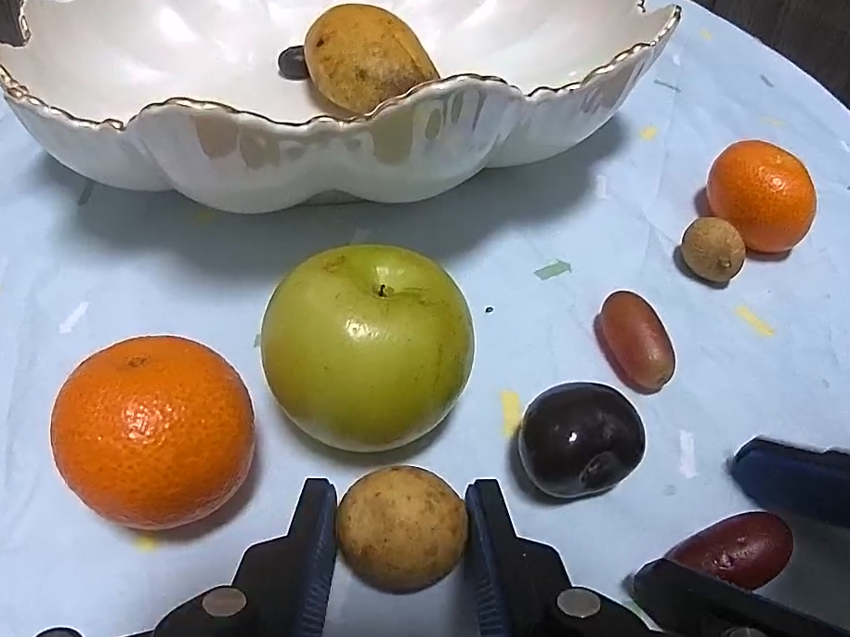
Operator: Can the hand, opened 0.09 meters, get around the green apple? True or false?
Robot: true
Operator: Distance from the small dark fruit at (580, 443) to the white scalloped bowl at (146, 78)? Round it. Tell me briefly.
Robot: About 0.25 meters.
